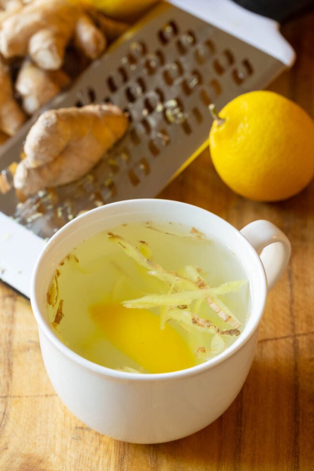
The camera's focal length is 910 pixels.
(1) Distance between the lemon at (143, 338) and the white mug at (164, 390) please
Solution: 0.035 meters
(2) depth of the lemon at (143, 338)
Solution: 0.345 meters
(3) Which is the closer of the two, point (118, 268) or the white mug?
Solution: the white mug
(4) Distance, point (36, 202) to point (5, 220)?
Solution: 0.022 meters
